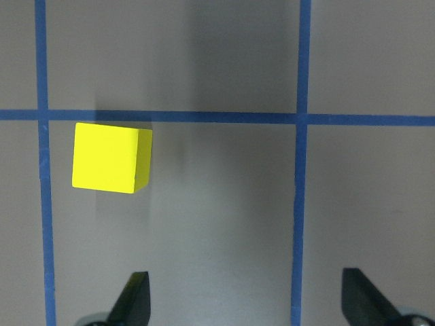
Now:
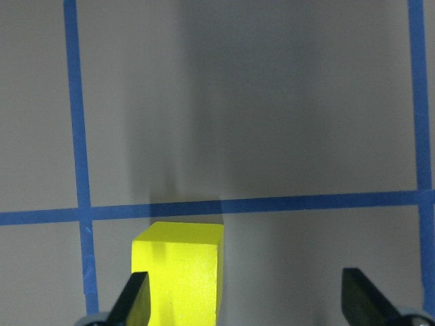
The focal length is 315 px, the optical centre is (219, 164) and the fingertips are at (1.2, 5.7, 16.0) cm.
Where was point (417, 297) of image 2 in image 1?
[291, 192]
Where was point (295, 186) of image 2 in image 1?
[208, 104]
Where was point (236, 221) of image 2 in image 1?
[162, 128]
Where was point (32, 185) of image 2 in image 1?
[0, 89]
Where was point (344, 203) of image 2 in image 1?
[244, 119]
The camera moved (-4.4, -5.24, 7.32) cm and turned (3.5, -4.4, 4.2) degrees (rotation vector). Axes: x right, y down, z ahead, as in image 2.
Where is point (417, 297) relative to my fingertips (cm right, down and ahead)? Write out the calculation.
Match in image 1: (291, 192)
Lens distortion: small
With the camera's turn undone = (291, 192) rotated by (-3.5, 4.4, -4.2) degrees = (320, 206)
Disparity in x = 320 - 417 = -97 px
Pixels from centre = 320 - 219 = 101 px
Depth = (focal length * move right - pixels from centre * move ahead) / disparity = (315 * (-4.4) - 101 * 7.32) / (-97) = (-1386 - 739.32) / (-97) = -2125.32 / (-97) = 21.9 cm
Right of the camera = (x - centre x) * depth / focal length = (417 - 219) * 21.9 / 315 = 13.8 cm
Down from the camera = (y - centre y) * depth / focal length = (297 - 164) * 21.9 / 315 = 9.2 cm
From the fingertips = (right, down, depth) - fingertips = (13.8, 9.2, 21.9) - (1.2, 5.7, 16.0) = (12.6, 3.5, 5.9) cm
Between the fingers? no
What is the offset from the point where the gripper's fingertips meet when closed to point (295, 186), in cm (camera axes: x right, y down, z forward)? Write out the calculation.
Match in image 1: (208, 104)
Lens distortion: small
With the camera's turn undone = (208, 104) rotated by (-3.5, 4.4, -4.2) degrees = (229, 124)
Disparity in x = 229 - 295 = -66 px
Pixels from centre = 229 - 219 = 10 px
Depth = (focal length * move right - pixels from centre * move ahead) / disparity = (315 * (-4.4) - 10 * 7.32) / (-66) = (-1386 - 73.2) / (-66) = -1459.2 / (-66) = 22.1 cm
Right of the camera = (x - centre x) * depth / focal length = (295 - 219) * 22.1 / 315 = 5.3 cm
Down from the camera = (y - centre y) * depth / focal length = (186 - 164) * 22.1 / 315 = 1.5 cm
From the fingertips = (right, down, depth) - fingertips = (5.3, 1.5, 22.1) - (1.2, 5.7, 16.0) = (4.1, -4.2, 6.1) cm
Between the fingers? no
